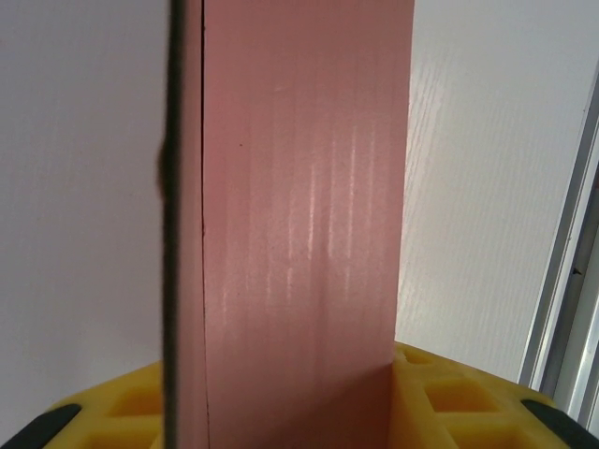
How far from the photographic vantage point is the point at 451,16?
17.8 cm

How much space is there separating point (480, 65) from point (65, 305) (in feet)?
0.731

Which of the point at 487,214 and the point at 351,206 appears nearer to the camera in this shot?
the point at 351,206

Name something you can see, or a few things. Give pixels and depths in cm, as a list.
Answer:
- box (299, 234): 6.4 cm

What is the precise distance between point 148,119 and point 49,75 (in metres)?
0.040

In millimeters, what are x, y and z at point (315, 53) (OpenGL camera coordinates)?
(3, 30, -63)

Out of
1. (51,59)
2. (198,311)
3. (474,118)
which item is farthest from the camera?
(474,118)

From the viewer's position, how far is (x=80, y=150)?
14.8 cm

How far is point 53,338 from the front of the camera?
152 mm

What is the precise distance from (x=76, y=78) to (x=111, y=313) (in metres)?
0.098

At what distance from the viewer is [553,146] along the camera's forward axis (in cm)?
19.6

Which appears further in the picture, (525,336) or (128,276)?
(525,336)

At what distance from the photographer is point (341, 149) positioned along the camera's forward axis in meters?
0.065

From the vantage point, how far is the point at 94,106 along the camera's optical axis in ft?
0.486

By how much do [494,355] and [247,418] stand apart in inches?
7.23

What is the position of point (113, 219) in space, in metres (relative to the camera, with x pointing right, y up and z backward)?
(-0.076, 0.002, -0.153)

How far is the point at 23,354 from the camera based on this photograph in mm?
150

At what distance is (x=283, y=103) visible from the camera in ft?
0.201
